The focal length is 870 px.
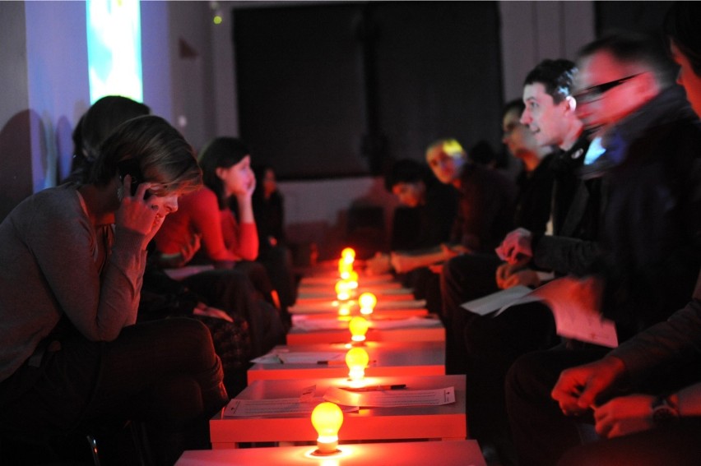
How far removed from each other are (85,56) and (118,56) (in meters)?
0.60

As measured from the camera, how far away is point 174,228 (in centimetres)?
377

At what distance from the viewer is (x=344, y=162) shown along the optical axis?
27.7ft

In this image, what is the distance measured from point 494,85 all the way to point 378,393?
6718mm

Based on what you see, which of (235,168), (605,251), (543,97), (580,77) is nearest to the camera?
(605,251)

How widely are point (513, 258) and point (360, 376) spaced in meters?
0.76

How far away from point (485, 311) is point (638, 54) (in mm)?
966

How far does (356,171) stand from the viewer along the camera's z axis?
332 inches

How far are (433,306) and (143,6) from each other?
95.6 inches

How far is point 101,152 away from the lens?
215cm

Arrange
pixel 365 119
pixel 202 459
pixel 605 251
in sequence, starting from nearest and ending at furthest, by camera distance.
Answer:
pixel 202 459
pixel 605 251
pixel 365 119

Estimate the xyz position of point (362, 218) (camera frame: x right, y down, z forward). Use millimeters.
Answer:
(111, -137, 8062)

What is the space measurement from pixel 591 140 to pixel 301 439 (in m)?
1.43

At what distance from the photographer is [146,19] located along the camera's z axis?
5121mm

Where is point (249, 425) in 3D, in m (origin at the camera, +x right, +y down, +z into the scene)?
(-0.21, 0.41, 1.85)

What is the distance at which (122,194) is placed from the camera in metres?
2.12

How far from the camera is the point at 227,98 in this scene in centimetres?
837

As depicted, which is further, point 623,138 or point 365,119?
point 365,119

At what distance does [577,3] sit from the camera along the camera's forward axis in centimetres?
830

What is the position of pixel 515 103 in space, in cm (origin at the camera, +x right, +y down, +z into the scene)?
(84, -66, 444)

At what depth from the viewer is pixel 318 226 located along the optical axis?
332 inches

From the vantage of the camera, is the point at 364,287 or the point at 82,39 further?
the point at 364,287
